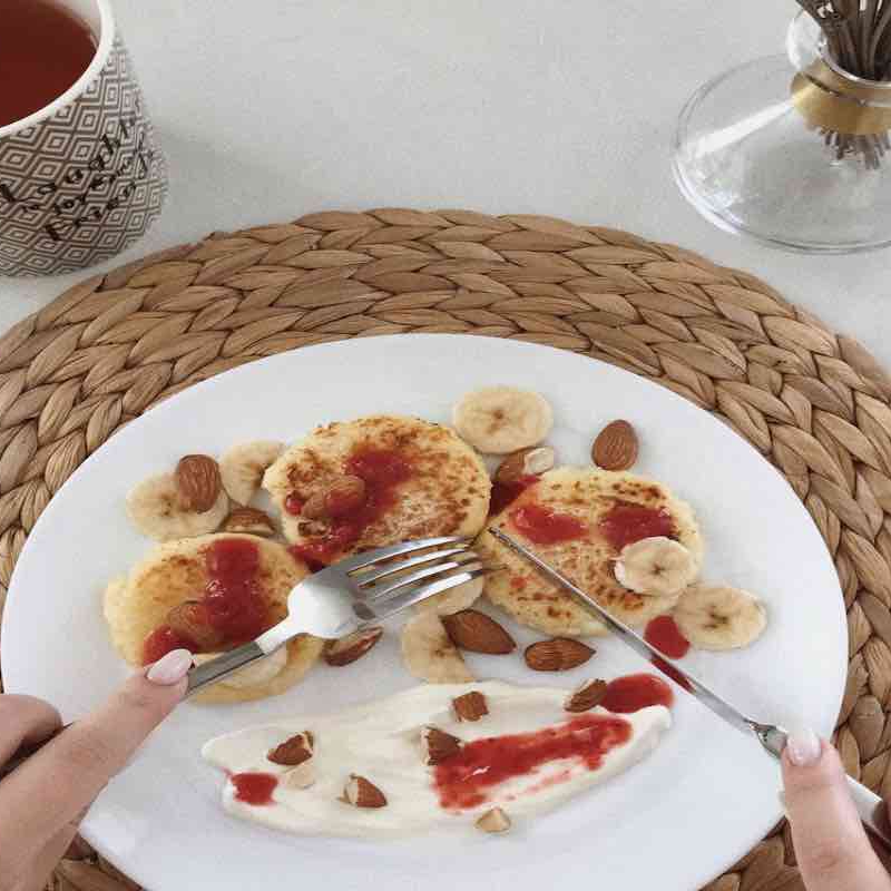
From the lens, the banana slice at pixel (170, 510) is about 56.7cm away.
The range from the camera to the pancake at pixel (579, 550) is 56.4cm.
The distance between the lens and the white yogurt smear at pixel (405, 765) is 53.3cm.
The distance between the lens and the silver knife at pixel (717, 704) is 53.0cm.
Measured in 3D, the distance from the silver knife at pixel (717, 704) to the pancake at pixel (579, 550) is 6.4cm.
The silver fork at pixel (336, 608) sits 54.8cm from the camera.
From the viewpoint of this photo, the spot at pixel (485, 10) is 71.4cm away.
